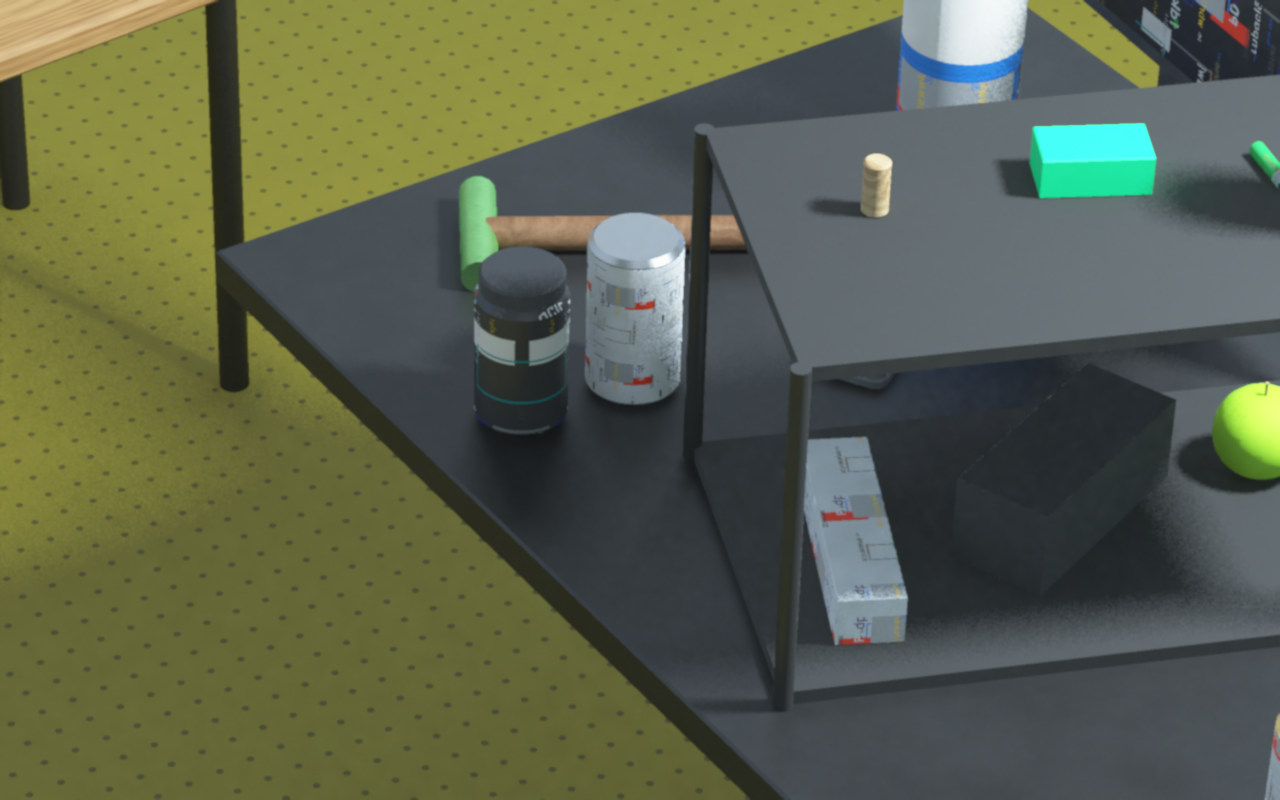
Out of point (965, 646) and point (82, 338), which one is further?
point (82, 338)

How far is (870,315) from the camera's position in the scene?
276.3 centimetres

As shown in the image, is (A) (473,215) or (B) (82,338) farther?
(B) (82,338)

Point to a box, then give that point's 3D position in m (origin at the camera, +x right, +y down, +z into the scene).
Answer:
[853,543], at (0.138, 0.093, 2.932)

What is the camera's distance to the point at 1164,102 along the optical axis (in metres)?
2.967

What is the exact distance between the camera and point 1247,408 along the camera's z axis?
9.934 feet

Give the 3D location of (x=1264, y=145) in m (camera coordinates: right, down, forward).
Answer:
(0.402, -0.164, 2.911)

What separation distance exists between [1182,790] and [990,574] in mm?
227

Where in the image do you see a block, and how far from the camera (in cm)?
(1092, 161), 285.8 cm

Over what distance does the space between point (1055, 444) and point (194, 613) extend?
3.959ft

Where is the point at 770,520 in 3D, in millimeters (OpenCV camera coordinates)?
(87, 80, 3010)

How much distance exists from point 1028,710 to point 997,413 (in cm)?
30.4

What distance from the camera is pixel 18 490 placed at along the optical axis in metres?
4.107

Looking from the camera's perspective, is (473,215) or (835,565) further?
(473,215)

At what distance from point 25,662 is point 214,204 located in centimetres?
47.7

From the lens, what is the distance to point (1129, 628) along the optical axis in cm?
292.7

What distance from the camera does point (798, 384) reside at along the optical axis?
271.6 centimetres

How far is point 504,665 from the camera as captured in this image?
154.46 inches

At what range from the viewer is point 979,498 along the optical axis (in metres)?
2.941
